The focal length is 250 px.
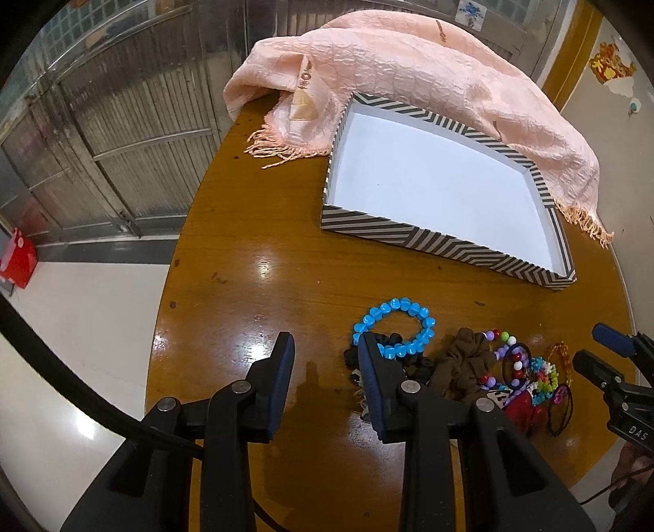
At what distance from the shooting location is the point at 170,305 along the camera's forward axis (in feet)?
0.617

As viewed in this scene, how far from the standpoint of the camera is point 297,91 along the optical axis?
0.795 ft

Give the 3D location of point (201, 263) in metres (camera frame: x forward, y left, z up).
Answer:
(0.207, 0.114, 0.010)

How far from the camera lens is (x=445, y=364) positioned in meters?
0.161

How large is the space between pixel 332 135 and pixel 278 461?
1.140 ft

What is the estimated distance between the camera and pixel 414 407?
69mm

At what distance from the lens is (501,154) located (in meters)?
0.303

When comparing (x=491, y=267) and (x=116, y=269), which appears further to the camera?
(x=116, y=269)

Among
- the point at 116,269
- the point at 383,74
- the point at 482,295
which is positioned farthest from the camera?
the point at 116,269

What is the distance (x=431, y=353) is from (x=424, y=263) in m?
0.084

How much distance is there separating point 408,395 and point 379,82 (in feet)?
1.194

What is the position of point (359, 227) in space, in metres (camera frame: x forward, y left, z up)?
(0.212, -0.028, 0.040)

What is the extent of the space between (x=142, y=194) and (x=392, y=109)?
1074 millimetres

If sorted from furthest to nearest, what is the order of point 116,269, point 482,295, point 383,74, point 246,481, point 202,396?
point 116,269, point 383,74, point 482,295, point 202,396, point 246,481

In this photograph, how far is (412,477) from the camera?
1.72 inches

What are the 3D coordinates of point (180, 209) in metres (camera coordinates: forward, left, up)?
(0.971, 0.668, 0.297)

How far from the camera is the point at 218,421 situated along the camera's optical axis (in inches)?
2.36

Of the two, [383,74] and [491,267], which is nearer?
[491,267]

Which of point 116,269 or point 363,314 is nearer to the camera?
point 363,314

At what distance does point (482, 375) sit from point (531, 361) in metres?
0.095

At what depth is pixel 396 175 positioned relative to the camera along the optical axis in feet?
0.873

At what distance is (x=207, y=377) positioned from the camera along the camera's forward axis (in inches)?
6.60

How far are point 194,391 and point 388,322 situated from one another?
0.166m
